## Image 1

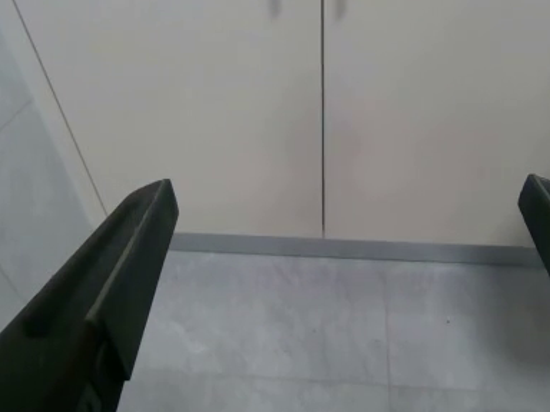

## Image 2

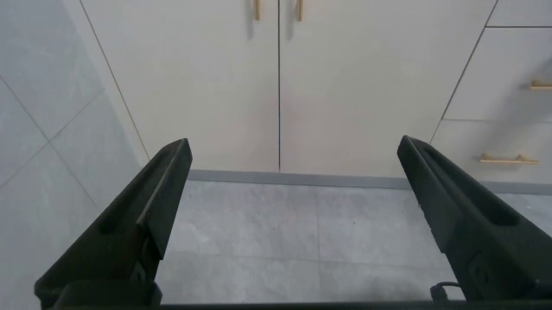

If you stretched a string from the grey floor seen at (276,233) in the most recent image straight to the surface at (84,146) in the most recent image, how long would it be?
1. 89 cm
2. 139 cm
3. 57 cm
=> 3
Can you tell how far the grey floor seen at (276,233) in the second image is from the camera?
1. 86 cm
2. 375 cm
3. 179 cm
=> 1
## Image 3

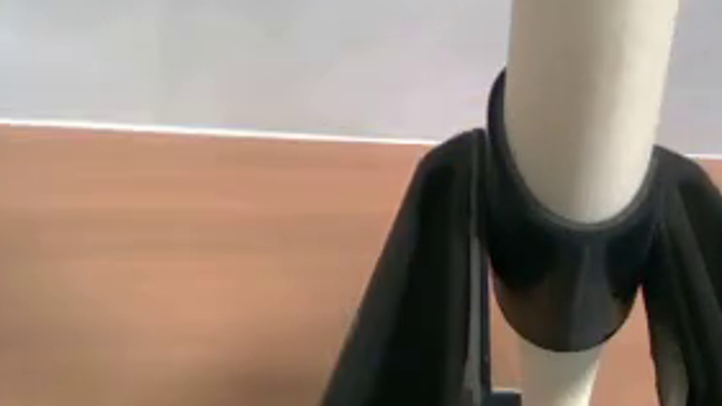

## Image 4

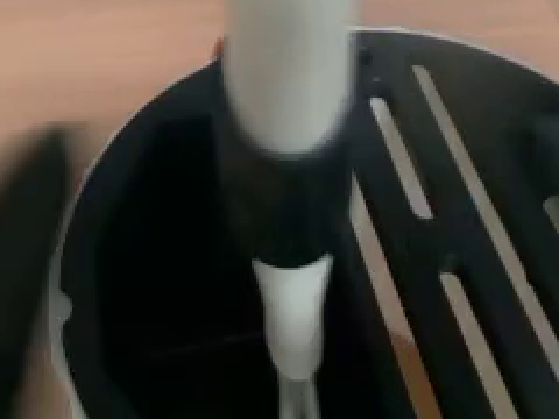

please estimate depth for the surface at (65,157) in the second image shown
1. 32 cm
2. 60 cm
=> 2
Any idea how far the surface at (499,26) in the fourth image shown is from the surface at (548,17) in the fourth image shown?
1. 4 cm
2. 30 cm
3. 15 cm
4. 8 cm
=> 1
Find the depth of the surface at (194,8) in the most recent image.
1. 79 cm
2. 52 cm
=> 2
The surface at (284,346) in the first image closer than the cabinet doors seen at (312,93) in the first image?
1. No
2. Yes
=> 1
